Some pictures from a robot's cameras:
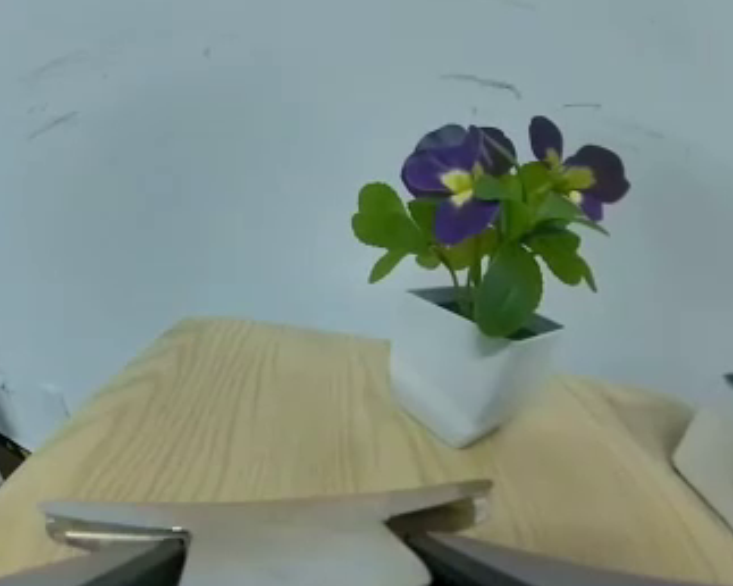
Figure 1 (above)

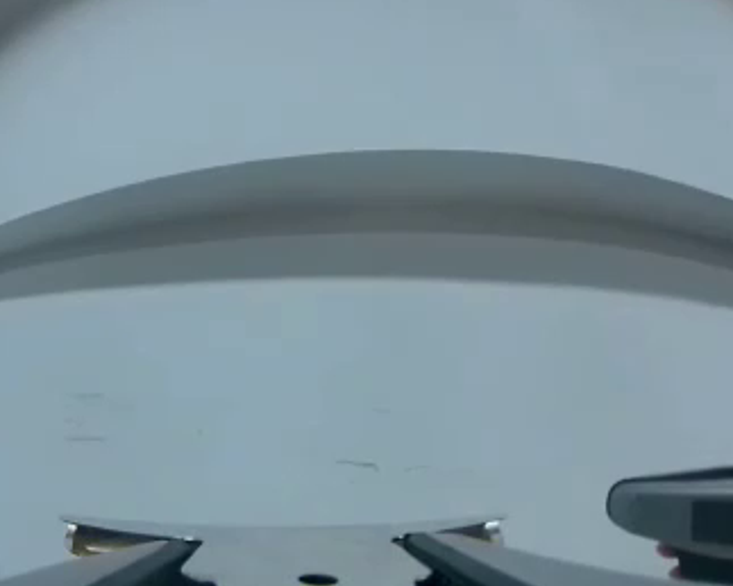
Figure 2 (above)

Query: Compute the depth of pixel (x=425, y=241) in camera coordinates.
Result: 65.9 centimetres.
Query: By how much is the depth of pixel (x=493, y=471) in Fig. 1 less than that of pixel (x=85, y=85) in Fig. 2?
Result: 53.5 centimetres.
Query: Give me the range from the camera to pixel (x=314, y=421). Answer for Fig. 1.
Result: 16.8 centimetres.
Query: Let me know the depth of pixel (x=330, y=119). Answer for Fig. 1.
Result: 36.2 centimetres.
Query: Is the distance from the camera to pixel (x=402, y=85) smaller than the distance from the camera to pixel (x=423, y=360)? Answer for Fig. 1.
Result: No.
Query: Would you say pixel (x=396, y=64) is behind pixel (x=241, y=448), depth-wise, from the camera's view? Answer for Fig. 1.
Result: Yes.
